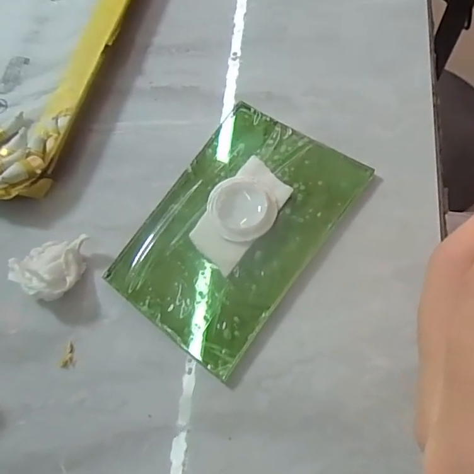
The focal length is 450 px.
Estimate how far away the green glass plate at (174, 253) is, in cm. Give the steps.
Endpoints: (308, 136), (165, 332)
Actual span ~ 10.0 cm
Apparent span = sqrt((308 - 165)**2 + (332 - 136)**2) = 243 px
Distance from the camera = focal length * actual span / apparent span = 450 * 10.0 / 243 = 18.5 cm
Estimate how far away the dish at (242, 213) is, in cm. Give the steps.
Endpoints: (206, 209), (277, 209)
Actual span ~ 2.9 cm
Apparent span = 277 - 206 = 71 px
Distance from the camera = focal length * actual span / apparent span = 450 * 2.9 / 71 = 18.4 cm
